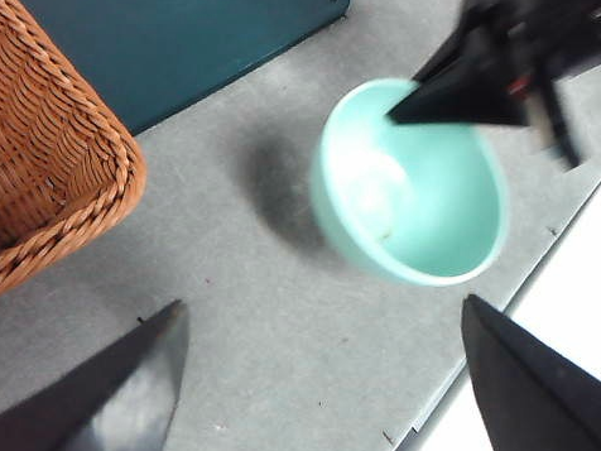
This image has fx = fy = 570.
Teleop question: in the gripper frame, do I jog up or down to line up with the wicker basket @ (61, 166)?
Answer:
You'd move down.
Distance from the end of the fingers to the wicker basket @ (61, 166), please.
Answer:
Estimated at 9.8 in.
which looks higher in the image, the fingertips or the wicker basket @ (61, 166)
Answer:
The wicker basket @ (61, 166) is higher in the image.
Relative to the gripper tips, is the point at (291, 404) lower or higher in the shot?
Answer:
In the shot, the point at (291, 404) appears lower than the gripper tips.
